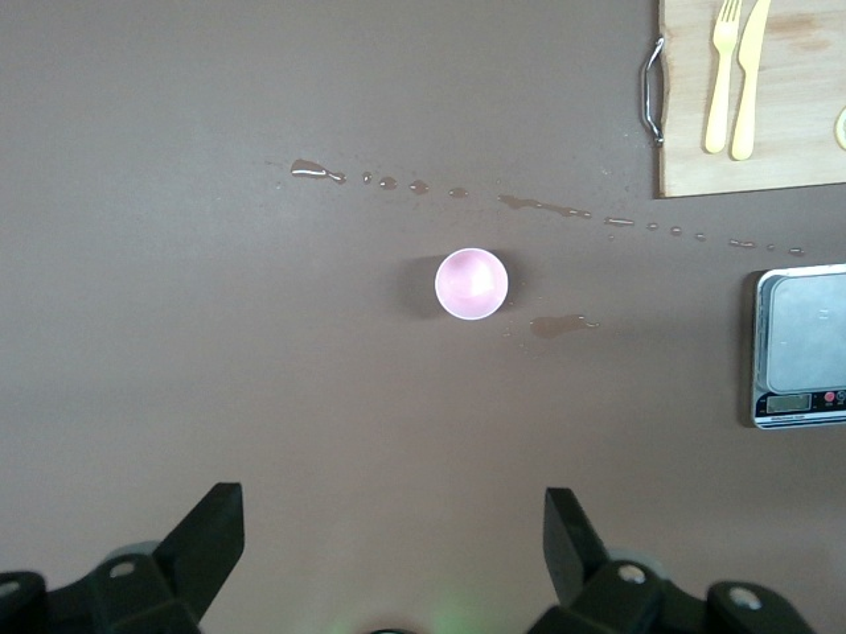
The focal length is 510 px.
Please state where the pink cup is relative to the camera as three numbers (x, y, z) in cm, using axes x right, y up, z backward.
(5.3, 5.0, -61.3)
